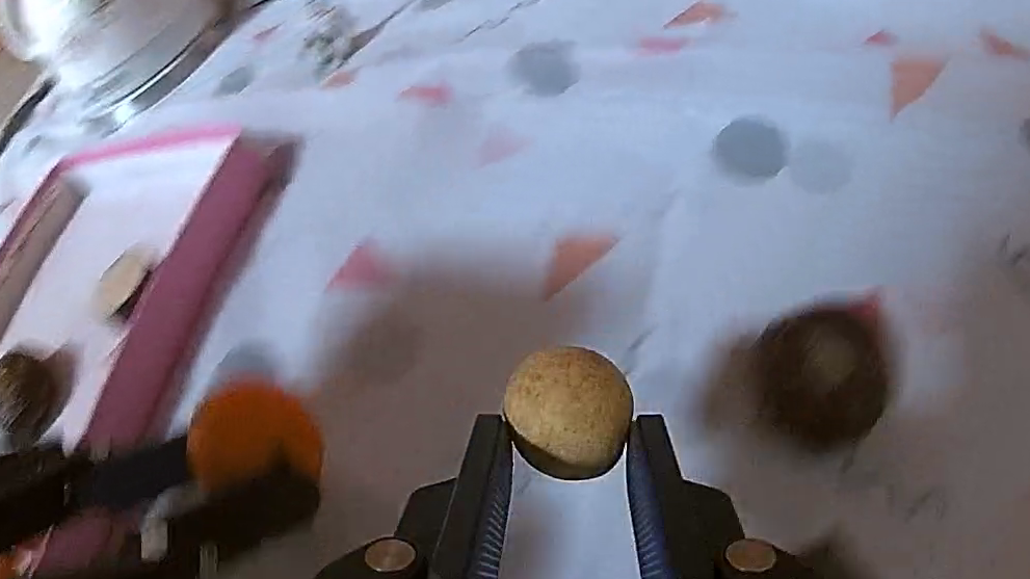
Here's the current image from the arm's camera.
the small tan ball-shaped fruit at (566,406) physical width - 2.4 cm
